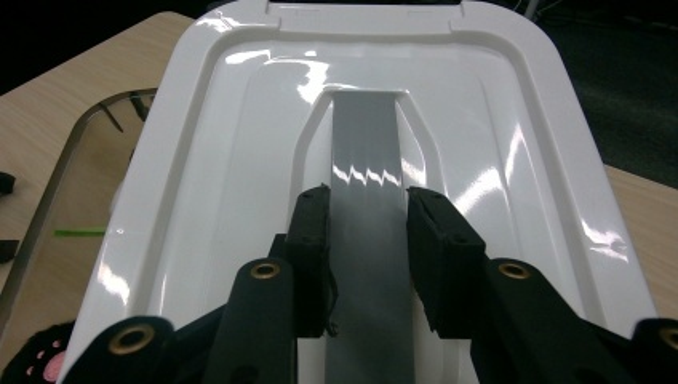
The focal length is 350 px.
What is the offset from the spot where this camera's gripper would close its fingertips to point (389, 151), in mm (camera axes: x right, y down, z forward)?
(10, -24, 15)

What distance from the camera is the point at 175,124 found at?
0.442 ft

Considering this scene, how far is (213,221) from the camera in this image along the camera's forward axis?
0.117 meters

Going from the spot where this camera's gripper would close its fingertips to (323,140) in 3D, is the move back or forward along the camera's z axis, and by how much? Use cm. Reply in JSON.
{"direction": "forward", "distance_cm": 2.8}

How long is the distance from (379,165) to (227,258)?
0.195 ft

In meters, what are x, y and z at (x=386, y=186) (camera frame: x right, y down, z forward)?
(0.016, -0.002, 0.116)

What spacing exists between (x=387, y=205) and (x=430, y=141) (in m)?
0.041

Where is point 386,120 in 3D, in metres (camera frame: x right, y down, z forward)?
(0.019, -0.029, 0.138)

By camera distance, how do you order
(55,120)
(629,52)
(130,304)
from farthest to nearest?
(629,52) → (55,120) → (130,304)

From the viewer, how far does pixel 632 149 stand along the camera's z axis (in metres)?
1.226

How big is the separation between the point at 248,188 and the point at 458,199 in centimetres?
7.4

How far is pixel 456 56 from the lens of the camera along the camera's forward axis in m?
0.163

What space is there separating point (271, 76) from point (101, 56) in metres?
0.509

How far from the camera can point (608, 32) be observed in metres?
1.674

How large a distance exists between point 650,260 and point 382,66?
316mm

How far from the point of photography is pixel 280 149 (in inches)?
5.37

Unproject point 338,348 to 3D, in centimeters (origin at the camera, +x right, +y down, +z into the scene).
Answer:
(0.0, 3.9, 8.8)

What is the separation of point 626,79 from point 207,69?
1.875 metres

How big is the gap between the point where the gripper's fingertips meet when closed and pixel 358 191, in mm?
9

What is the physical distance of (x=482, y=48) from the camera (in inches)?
6.45

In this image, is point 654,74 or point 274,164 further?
point 654,74

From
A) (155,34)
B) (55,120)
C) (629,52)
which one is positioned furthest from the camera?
(629,52)

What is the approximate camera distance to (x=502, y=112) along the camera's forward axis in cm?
14.2

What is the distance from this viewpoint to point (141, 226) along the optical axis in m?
0.106

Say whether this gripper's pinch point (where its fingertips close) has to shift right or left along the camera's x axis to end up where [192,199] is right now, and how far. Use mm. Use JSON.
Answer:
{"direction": "left", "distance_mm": 60}

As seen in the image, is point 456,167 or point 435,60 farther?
point 435,60

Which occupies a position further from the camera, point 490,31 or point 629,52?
point 629,52
